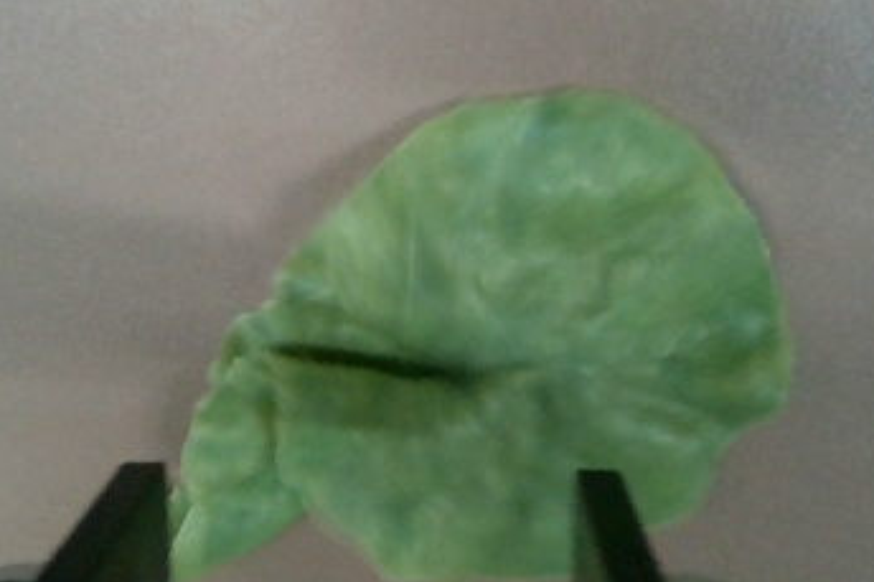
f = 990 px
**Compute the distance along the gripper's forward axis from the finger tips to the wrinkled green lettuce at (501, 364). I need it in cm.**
5.0 centimetres

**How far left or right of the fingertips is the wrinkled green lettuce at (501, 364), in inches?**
right by 1.0 inches

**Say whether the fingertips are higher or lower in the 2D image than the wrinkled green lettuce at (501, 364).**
lower

